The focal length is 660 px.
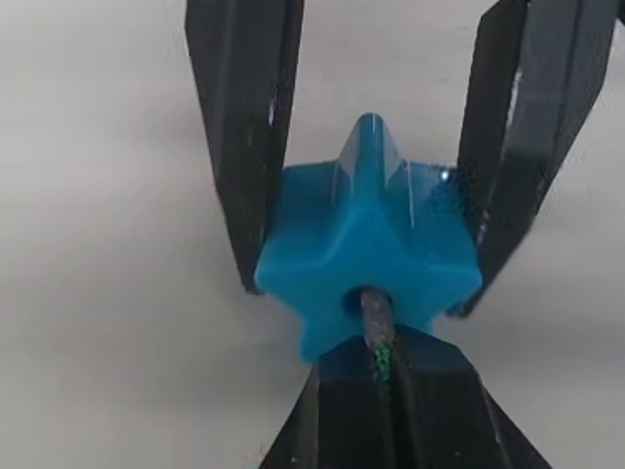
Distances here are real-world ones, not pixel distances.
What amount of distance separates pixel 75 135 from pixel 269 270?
0.270 ft

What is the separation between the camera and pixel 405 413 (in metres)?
0.07

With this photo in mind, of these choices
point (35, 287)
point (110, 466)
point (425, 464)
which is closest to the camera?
point (425, 464)

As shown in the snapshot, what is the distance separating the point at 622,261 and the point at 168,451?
0.09m

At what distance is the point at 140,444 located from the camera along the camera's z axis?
0.307 feet

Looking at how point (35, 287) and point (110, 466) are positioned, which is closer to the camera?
point (110, 466)

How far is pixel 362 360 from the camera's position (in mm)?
82

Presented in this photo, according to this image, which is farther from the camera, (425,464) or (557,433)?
(557,433)

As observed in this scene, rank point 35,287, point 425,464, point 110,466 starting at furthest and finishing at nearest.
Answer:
1. point 35,287
2. point 110,466
3. point 425,464

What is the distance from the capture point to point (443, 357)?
0.269 ft

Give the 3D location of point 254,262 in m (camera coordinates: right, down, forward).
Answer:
(-0.009, 0.005, 0.104)

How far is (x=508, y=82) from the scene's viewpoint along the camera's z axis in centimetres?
9.6

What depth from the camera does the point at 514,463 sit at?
0.215 feet

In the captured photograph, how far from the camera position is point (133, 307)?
0.371ft

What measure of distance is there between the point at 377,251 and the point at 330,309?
0.040ft

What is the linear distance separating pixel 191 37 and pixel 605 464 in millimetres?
90

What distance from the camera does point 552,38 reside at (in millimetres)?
93

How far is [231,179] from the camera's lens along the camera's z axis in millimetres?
100

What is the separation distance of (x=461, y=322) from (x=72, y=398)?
0.07 m

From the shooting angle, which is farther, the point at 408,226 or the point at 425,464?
the point at 408,226

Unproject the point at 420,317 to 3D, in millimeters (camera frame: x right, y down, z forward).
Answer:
(16, 12, 96)

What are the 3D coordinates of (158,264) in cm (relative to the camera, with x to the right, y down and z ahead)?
(-2.9, 0.6, 12.2)

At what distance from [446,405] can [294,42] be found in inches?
2.36
